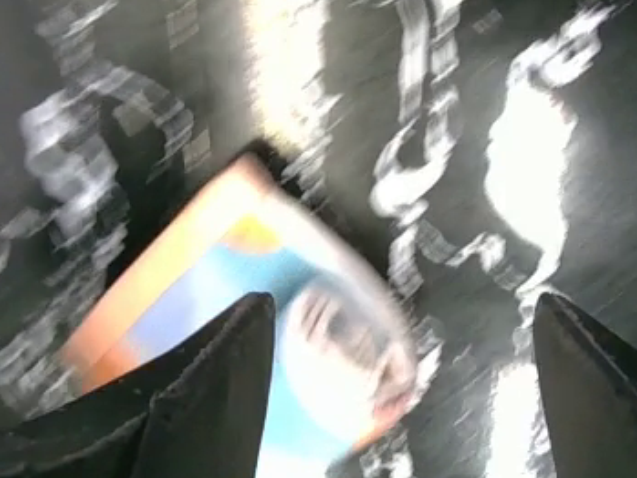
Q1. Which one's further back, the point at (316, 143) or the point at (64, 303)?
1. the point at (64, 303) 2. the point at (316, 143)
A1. 1

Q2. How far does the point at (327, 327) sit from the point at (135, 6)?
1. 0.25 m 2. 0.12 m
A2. 2

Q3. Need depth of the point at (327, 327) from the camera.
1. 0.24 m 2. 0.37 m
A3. 1

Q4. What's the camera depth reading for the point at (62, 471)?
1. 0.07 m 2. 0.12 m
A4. 1

